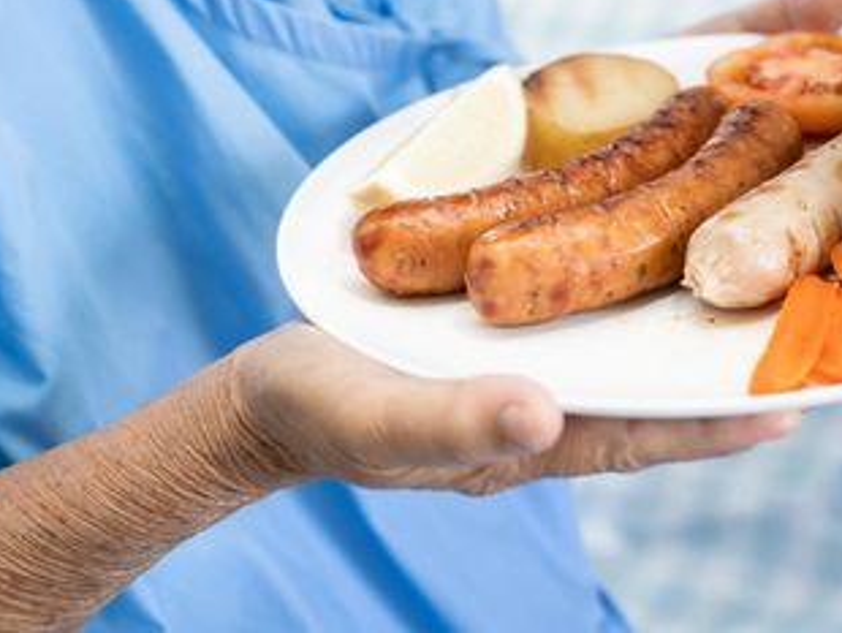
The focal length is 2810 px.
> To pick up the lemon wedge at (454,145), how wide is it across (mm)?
28 millimetres
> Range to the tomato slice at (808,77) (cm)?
95.5 centimetres
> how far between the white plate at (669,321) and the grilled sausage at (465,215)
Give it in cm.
7.1 centimetres
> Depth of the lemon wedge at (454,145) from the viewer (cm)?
91.4 centimetres
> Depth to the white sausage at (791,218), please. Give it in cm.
83.0 centimetres
